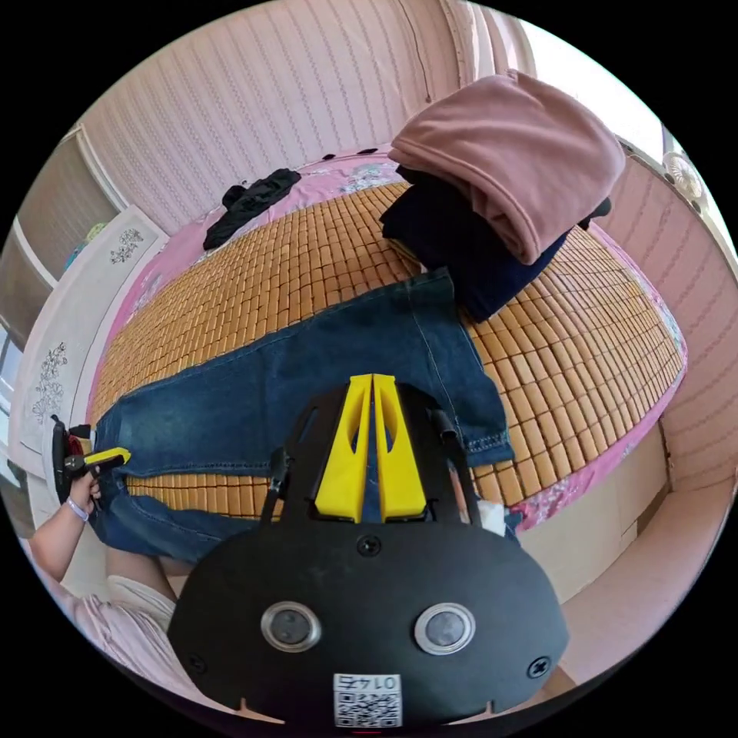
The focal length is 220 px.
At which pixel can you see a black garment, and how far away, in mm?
column 250, row 200, 633 mm
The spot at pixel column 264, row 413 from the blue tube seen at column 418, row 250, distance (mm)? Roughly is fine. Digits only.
No blue tube in view
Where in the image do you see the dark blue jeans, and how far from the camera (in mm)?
column 253, row 391, 296 mm
